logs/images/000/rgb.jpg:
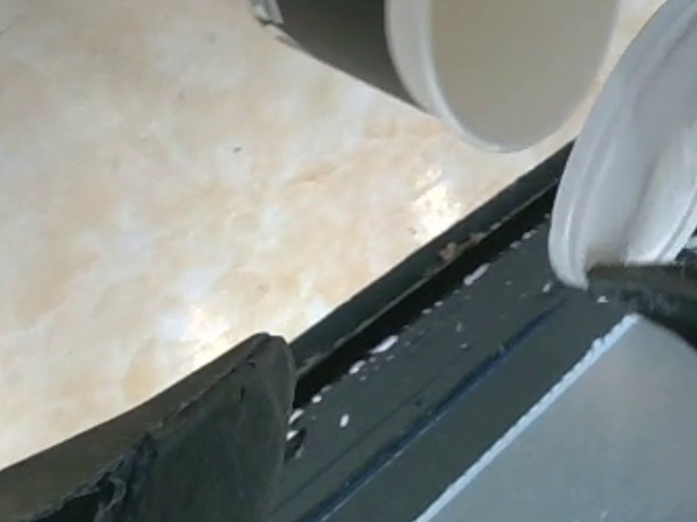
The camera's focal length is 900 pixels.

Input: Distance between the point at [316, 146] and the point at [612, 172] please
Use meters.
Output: 0.165m
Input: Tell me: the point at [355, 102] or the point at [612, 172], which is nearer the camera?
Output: the point at [612, 172]
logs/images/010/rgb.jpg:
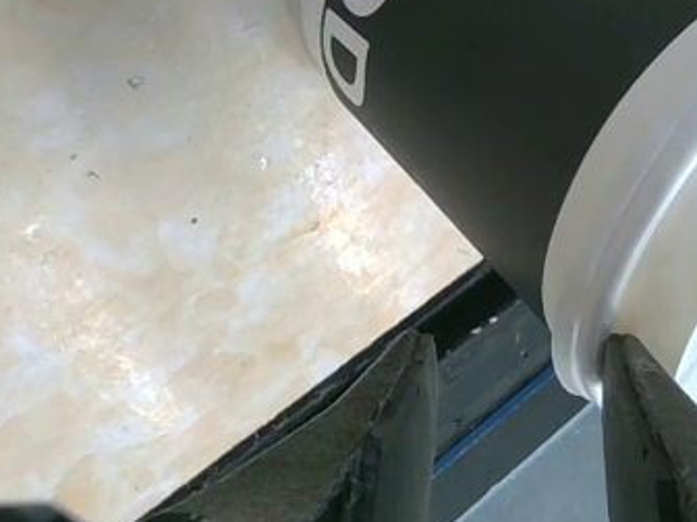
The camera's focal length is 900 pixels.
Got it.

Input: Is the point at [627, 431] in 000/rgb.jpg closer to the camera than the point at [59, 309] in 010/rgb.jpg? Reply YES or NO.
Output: NO
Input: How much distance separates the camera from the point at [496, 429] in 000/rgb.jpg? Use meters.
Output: 0.508m
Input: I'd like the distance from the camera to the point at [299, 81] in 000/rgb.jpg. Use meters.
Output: 0.345m
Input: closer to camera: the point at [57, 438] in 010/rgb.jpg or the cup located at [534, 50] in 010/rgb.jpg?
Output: the cup located at [534, 50] in 010/rgb.jpg
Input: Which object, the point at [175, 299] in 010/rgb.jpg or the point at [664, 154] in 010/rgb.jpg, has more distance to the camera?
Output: the point at [175, 299] in 010/rgb.jpg
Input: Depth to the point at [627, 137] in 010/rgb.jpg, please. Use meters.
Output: 0.128m
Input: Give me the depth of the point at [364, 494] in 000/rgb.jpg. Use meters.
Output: 0.448m
